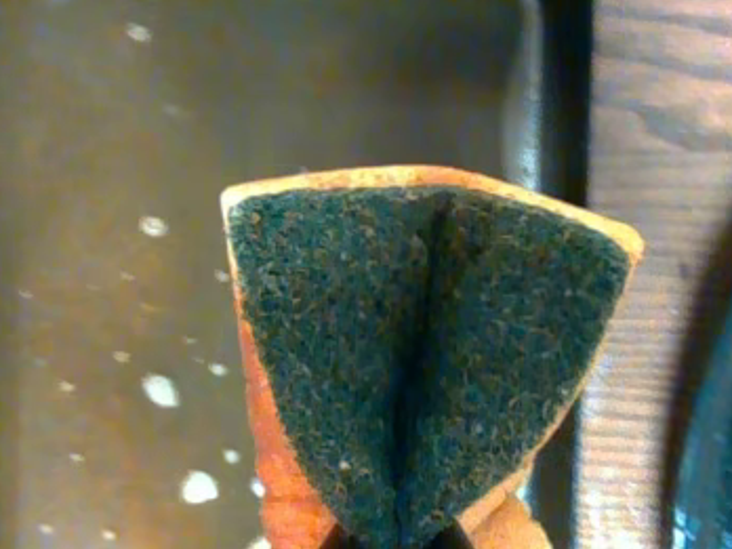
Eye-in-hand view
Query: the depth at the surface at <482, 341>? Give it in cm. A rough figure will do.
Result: 9 cm.
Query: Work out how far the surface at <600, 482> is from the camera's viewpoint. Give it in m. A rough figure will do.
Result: 0.20 m.
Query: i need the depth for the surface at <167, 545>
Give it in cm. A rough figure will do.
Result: 21 cm.
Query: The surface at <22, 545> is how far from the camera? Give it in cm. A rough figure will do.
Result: 21 cm.
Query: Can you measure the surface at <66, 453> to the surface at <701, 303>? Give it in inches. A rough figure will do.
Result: 8 in.
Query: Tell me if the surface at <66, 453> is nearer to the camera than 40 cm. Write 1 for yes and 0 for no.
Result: 1
